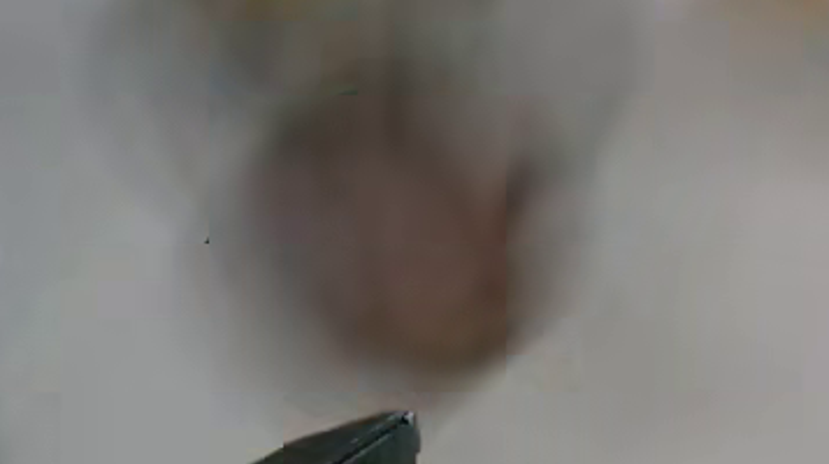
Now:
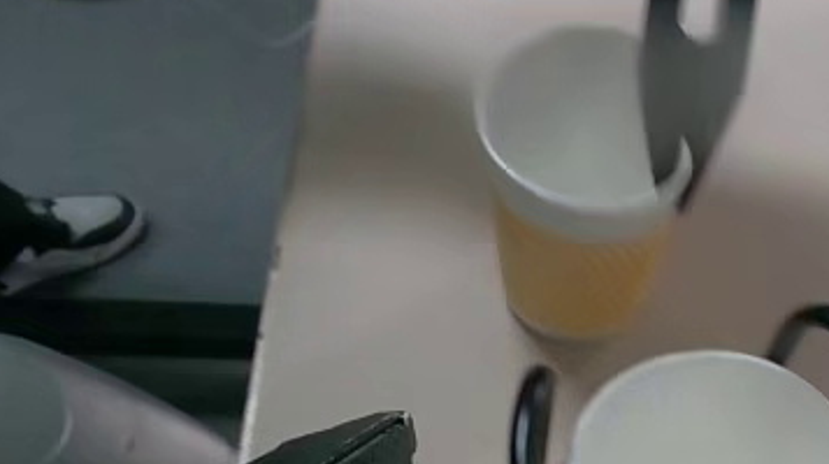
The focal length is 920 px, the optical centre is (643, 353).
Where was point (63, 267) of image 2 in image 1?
out of view
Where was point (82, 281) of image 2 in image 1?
out of view
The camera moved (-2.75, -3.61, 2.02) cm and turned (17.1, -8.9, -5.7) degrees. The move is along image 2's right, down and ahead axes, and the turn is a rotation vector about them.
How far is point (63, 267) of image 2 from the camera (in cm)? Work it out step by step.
Match in image 1: out of view, so can't triangulate
Depth ≈ 119.0 cm
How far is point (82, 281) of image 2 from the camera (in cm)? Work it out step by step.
Match in image 1: out of view, so can't triangulate
Depth ≈ 120.1 cm
